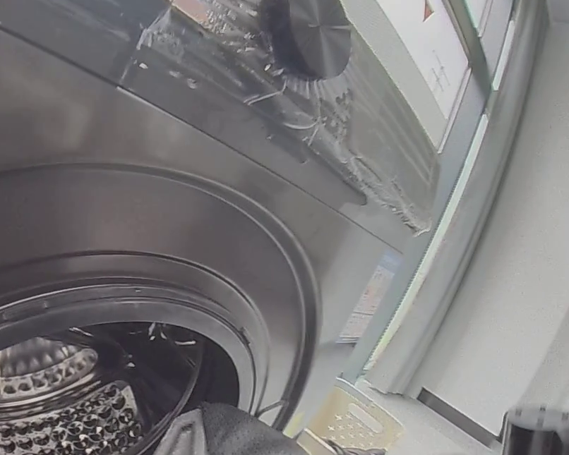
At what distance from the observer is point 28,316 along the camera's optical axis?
145 mm

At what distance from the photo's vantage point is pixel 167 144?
0.537ft

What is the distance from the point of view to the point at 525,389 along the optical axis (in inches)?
76.16

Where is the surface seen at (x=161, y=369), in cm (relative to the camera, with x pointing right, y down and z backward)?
(-18.5, 22.3, -52.6)

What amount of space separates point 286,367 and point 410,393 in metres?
2.318

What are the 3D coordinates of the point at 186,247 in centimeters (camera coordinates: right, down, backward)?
(-5.6, 1.2, -20.7)

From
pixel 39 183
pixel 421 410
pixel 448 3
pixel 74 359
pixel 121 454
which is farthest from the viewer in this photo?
pixel 421 410

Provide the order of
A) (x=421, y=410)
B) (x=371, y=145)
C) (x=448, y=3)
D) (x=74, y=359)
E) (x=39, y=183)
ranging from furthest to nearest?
(x=421, y=410) > (x=448, y=3) > (x=74, y=359) > (x=371, y=145) > (x=39, y=183)

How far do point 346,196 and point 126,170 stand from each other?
17.5 cm

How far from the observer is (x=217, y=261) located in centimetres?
22.9

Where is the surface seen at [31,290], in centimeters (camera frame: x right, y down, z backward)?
(-11.8, 3.1, -14.6)

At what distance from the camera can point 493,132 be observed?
2117 millimetres

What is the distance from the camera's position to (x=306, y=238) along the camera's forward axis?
27.0cm

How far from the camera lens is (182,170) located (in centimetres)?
17.6

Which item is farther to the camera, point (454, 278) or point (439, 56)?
point (454, 278)

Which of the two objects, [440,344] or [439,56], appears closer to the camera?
[439,56]

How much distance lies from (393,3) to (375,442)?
150.4 centimetres

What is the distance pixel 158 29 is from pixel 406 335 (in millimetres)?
2248

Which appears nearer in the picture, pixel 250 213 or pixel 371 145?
pixel 250 213

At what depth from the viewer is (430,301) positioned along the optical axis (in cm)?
210.6

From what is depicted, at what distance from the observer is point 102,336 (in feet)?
1.717

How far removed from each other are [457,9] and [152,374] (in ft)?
6.697

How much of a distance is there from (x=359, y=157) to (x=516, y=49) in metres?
2.555
